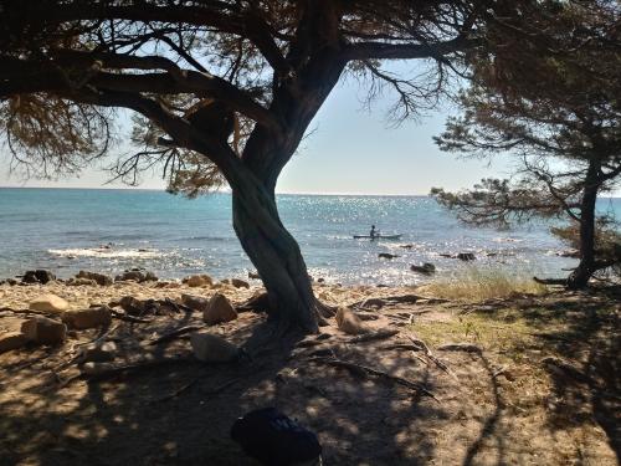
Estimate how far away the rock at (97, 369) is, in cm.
569.5
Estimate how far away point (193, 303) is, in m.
8.58
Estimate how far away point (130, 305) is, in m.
8.16
